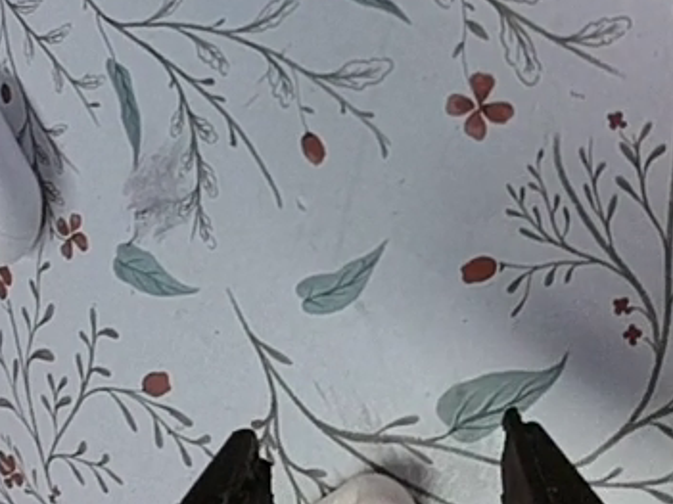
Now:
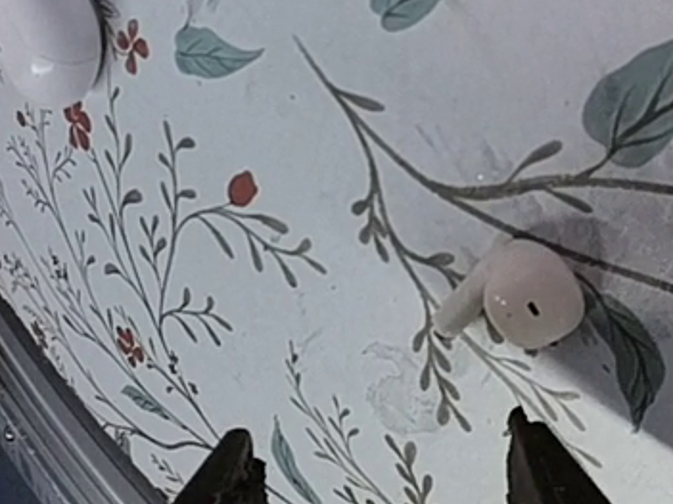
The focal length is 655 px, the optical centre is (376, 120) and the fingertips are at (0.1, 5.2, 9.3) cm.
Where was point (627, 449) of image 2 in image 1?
out of view
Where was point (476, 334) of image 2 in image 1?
out of view
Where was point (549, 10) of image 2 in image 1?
[428, 333]
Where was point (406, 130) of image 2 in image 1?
[306, 382]
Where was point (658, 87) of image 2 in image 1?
[492, 397]
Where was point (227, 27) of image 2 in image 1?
[168, 259]
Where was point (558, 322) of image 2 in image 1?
out of view
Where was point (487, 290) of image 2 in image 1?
out of view
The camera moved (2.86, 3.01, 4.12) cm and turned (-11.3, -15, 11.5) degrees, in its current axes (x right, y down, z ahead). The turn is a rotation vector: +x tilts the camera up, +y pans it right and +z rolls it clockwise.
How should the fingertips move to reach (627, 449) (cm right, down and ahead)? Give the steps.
Match in image 1: out of view, so can't triangulate
Depth by eye ~ 10.0 cm
Right of the camera ~ 4.5 cm
Down from the camera ~ 5.8 cm
Offset = (right, down, depth) - fingertips = (4.5, 5.8, 10.0) - (0.1, 5.2, 9.3) = (4.4, 0.6, 0.7) cm
Would the fingertips close on that exact spot? maybe
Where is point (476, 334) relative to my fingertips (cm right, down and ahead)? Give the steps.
Match in image 1: out of view, so can't triangulate
Depth by eye ~ 11.6 cm
Right of the camera ~ 1.9 cm
Down from the camera ~ 4.0 cm
Offset = (right, down, depth) - fingertips = (1.9, 4.0, 11.6) - (0.1, 5.2, 9.3) = (1.8, -1.2, 2.3) cm
Would the fingertips close on that exact spot? no
